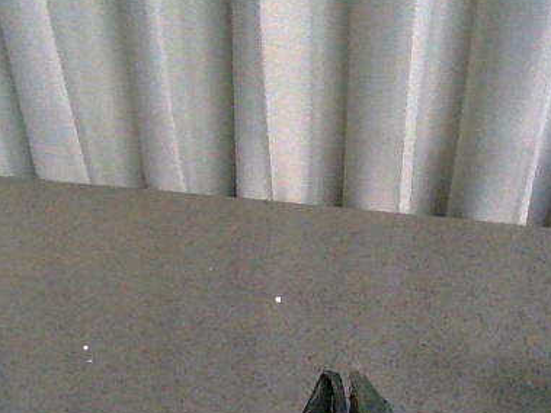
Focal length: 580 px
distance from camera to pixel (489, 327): 503 mm
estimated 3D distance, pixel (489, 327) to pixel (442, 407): 117 mm
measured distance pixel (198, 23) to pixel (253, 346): 367 mm
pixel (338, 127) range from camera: 690 mm
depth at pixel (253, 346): 482 mm
